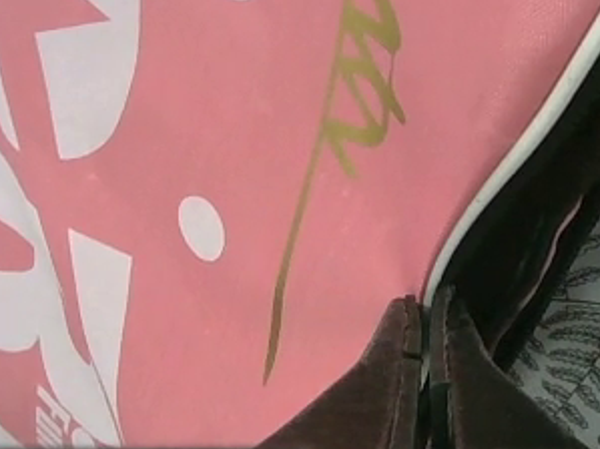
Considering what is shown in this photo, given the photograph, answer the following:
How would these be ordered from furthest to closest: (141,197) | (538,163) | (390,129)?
(141,197) → (390,129) → (538,163)

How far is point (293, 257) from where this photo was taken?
190mm

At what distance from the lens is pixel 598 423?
0.173m

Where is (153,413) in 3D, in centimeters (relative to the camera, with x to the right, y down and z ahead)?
(-4.3, 5.7, 24.7)

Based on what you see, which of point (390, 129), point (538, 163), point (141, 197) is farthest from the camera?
point (141, 197)

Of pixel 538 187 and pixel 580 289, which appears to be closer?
pixel 538 187

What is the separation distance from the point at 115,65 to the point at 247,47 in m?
0.047

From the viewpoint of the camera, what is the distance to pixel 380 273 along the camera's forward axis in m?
0.167

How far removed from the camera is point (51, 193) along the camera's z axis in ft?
0.826

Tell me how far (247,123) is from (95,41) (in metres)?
0.055

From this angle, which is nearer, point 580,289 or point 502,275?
point 502,275

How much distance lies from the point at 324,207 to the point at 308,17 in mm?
42

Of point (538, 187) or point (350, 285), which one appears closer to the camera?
point (538, 187)

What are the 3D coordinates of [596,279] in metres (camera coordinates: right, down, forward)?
(0.068, 0.013, 0.174)

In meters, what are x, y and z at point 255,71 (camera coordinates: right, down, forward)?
(-0.010, -0.035, 0.185)

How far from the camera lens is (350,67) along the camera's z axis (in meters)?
0.166

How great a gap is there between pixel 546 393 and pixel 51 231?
0.159 m

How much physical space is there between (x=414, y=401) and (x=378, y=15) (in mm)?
88

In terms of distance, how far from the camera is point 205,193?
0.678 ft

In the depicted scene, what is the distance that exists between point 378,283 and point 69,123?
4.47 inches

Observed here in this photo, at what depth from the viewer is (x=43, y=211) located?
0.259 meters

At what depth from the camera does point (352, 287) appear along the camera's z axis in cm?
17.6

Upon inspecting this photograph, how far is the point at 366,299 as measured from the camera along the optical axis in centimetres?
17.2
